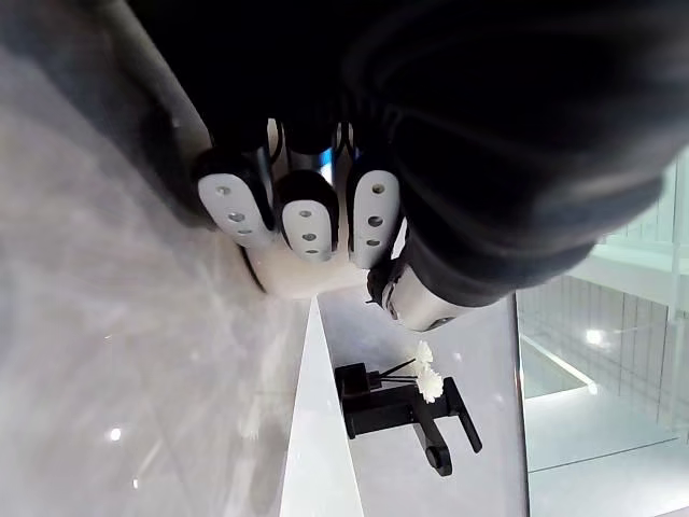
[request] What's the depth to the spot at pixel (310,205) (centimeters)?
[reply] The spot at pixel (310,205) has a depth from the camera of 8.9 cm.
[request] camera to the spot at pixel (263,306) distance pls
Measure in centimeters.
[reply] The camera is separated from the spot at pixel (263,306) by 15.3 cm.
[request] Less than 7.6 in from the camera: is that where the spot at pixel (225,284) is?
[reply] Yes
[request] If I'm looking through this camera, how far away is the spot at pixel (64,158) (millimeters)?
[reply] Seen from the camera, the spot at pixel (64,158) lies at a depth of 59 mm.
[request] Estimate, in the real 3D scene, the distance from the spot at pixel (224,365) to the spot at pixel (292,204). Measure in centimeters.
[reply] As the crow flies, the spot at pixel (224,365) to the spot at pixel (292,204) is 6.1 cm.
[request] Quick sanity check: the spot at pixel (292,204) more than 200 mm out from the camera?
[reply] No
